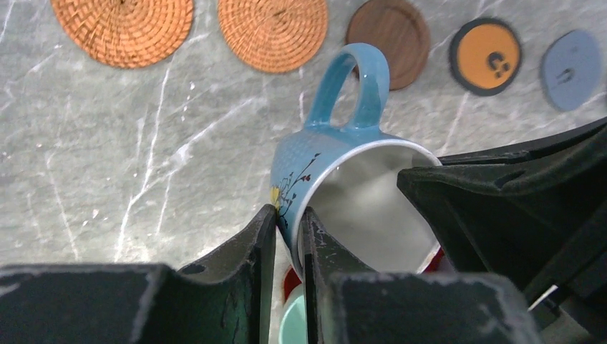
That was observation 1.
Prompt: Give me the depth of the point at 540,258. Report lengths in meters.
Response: 0.097

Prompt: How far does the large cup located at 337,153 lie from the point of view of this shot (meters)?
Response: 0.127

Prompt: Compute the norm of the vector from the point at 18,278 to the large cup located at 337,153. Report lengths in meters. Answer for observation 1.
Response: 0.106

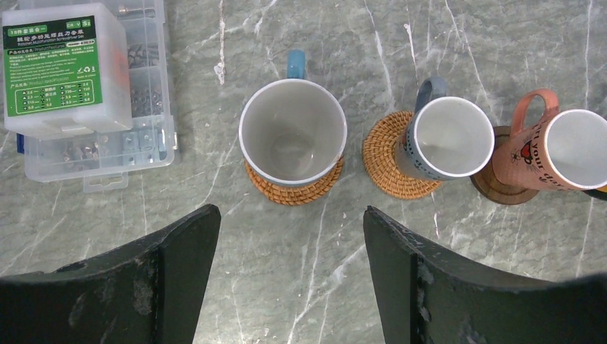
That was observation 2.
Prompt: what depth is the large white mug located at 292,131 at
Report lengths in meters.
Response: 0.339

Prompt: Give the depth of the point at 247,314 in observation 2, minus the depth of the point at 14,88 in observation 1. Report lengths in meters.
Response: 0.067

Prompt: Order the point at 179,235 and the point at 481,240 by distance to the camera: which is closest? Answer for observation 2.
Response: point at 179,235

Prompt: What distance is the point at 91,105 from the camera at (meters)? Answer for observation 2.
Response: 0.253

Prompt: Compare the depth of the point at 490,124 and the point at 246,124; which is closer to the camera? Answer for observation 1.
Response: point at 246,124

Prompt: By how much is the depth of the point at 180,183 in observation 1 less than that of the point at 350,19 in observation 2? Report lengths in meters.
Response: 0.078

